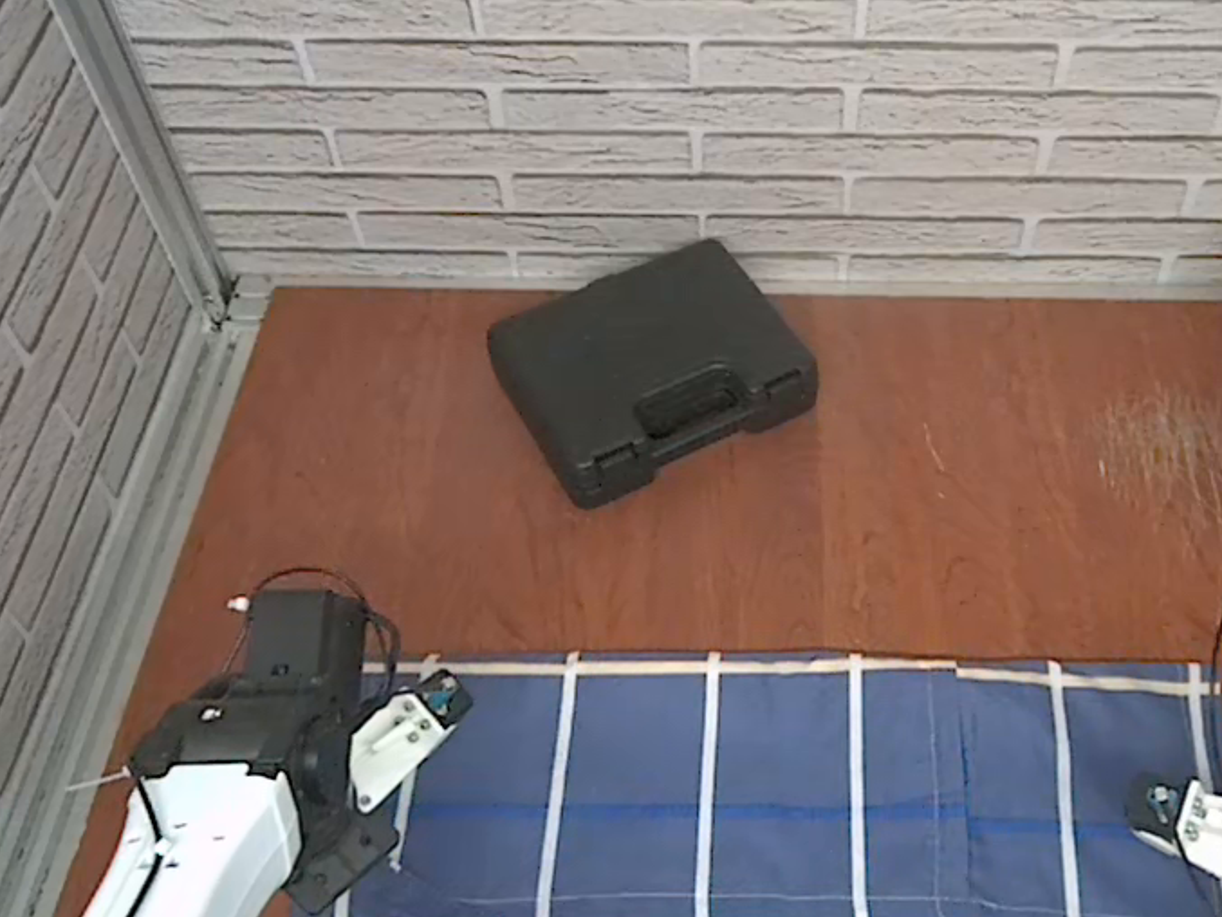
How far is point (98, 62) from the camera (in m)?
1.04
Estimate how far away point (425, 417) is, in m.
1.14
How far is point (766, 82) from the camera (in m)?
1.09
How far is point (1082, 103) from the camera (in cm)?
111.5
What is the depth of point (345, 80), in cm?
109.3
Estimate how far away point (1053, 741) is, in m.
0.92
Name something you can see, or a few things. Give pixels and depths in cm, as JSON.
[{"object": "blue checked pillowcase", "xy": [753, 793], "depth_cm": 92.2}, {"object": "black plastic tool case", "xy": [645, 363], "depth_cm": 113.2}]
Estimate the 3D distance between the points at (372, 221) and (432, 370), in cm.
16.2
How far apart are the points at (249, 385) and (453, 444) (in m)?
0.21
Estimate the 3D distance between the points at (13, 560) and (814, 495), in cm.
60.9
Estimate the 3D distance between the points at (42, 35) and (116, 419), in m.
0.32
